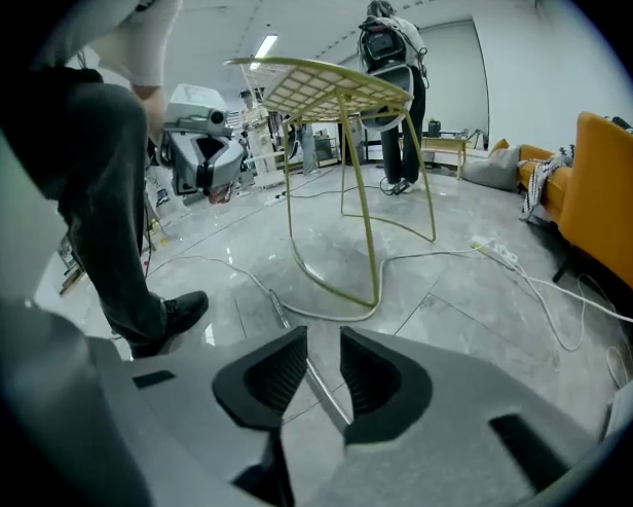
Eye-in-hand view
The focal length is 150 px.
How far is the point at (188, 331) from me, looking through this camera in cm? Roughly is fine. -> Around 35cm
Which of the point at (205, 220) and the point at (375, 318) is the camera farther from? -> The point at (205, 220)
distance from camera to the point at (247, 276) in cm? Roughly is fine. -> Around 52cm
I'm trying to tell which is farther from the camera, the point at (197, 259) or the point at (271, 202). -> The point at (271, 202)
